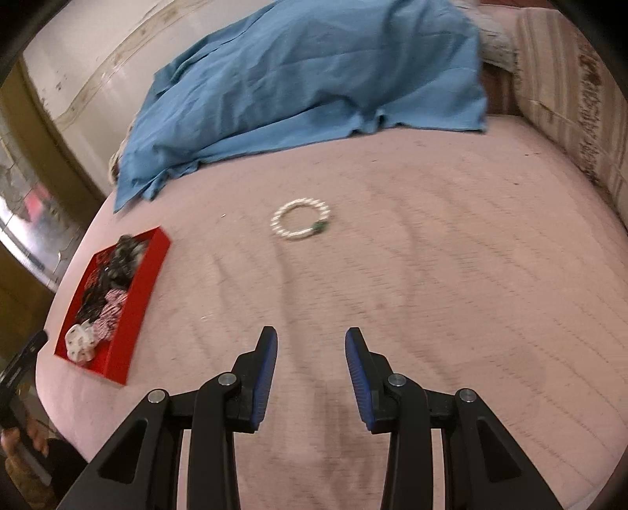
Question: How far does the tray near (137, 314) lie from the point of view of this shot? Report lengths in centimeters.
Answer: 25.2

Question: Can you tell me whether the crumpled blue cloth near (294, 79) or the point at (406, 401) is closer to the camera?
Answer: point at (406, 401)

Question: Please estimate how far the tray near (137, 314) lies from the crumpled blue cloth near (294, 79). Report lengths in centimeters.
Answer: 47.8

Question: What is the depth value of the point at (227, 122)? Report lengths in centimeters.
Answer: 42.9

Question: What is the depth value of the point at (202, 160)? Report lengths in centimeters.
Answer: 48.5

Question: distance camera the point at (450, 106)
Report lengths in centimeters.
Answer: 33.0

